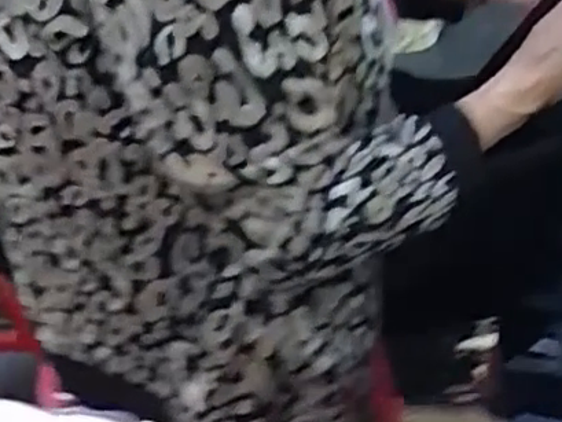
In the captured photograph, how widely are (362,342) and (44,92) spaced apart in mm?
320

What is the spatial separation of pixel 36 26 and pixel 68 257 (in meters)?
0.20

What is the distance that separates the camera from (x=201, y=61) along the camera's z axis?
53.2 cm

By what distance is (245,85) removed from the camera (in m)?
0.55

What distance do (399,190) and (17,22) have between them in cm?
28.5

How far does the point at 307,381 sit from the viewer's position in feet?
2.33

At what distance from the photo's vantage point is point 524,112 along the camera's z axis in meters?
0.64

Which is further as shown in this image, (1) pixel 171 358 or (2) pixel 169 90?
(1) pixel 171 358

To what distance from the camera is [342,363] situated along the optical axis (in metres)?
0.71

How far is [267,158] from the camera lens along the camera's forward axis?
0.56 m

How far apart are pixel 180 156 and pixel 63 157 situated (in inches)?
5.47

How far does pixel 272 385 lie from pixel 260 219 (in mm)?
198

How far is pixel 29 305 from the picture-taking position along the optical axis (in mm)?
759

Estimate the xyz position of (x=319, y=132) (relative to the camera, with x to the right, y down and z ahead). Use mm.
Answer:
(26, -53, 575)

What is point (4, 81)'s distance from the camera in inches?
25.36

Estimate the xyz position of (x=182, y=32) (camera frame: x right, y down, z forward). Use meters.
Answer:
(-0.058, -0.107, 0.522)

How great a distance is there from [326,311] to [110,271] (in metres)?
0.18

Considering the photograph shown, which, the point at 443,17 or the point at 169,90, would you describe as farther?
the point at 443,17

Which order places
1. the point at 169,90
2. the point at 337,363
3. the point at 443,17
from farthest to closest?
the point at 443,17, the point at 337,363, the point at 169,90

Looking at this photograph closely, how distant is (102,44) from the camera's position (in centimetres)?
56.0

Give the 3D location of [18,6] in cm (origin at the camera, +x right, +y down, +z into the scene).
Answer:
(-17.3, -13.7, 59.6)

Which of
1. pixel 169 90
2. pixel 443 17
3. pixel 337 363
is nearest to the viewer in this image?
pixel 169 90
